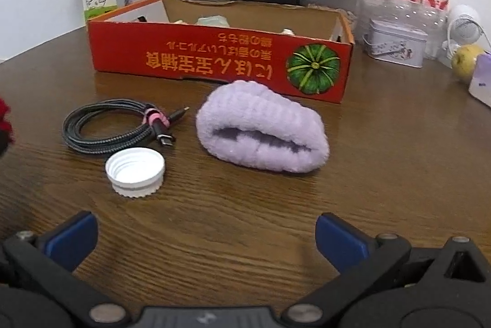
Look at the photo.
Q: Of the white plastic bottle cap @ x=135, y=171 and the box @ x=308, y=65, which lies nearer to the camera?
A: the white plastic bottle cap
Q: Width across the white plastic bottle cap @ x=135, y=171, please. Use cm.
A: 4.1 centimetres
